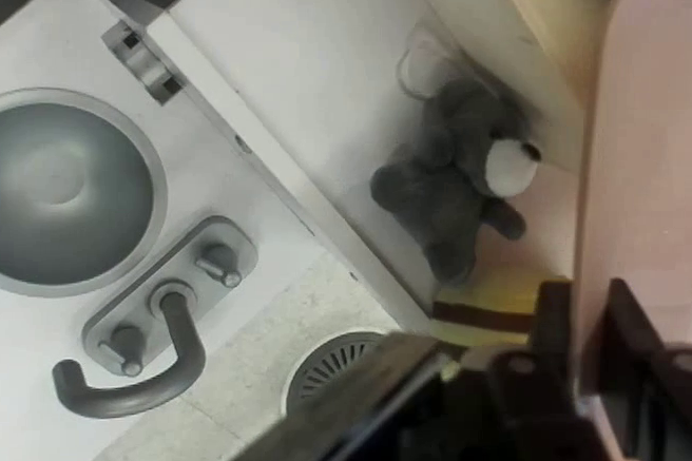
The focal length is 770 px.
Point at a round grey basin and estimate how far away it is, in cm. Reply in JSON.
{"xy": [47, 180], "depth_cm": 60.2}
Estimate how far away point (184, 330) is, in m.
0.564
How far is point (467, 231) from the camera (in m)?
0.268
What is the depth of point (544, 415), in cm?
11.5
